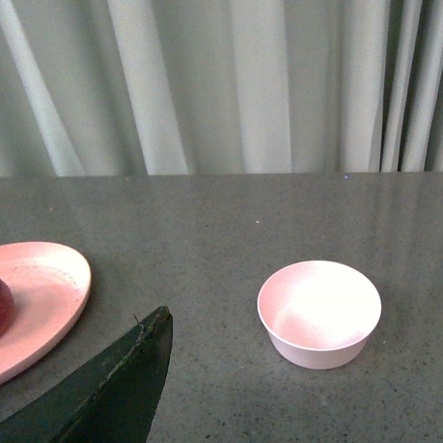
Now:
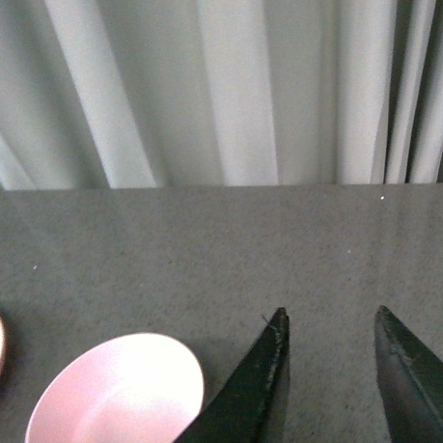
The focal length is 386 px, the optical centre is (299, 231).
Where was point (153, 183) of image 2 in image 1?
[186, 171]
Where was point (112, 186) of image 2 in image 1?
[150, 173]
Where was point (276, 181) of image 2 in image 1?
[289, 169]
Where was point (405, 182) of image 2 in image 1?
[398, 171]
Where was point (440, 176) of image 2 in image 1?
[426, 165]
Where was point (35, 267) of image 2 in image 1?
[96, 230]
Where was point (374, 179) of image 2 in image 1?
[372, 168]
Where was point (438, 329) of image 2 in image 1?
[422, 268]
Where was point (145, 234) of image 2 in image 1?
[183, 207]
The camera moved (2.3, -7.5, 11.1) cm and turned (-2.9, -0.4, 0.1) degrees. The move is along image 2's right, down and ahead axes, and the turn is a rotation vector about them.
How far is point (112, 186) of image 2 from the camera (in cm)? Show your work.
Same point in image 1: (150, 173)
Lens distortion: small
Without the rotation = (150, 173) rotated by (2.9, 0.4, -0.1) degrees = (152, 153)
Parallax in x = 152 - 112 = 40 px
Pixels from centre = 152 - 299 = -147 px
Depth = (focal length * move right - pixels from centre * move ahead) / parallax = (386 * 2.3 - (-147) * 11.1) / 40 = (887.8 - (-1631.7)) / 40 = 2519.5 / 40 = 63.0 cm
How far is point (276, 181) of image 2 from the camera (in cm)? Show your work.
Same point in image 1: (289, 169)
Lens distortion: small
Without the rotation = (289, 169) rotated by (2.9, 0.4, -0.1) degrees = (291, 149)
Parallax in y = 149 - 181 = -32 px
Pixels from centre = 149 - 231 = -82 px
Depth = (focal length * move down - pixels from centre * move ahead) / parallax = (386 * (-7.5) - (-82) * 11.1) / (-32) = (-2895 - (-910.2)) / (-32) = -1984.8 / (-32) = 62.0 cm
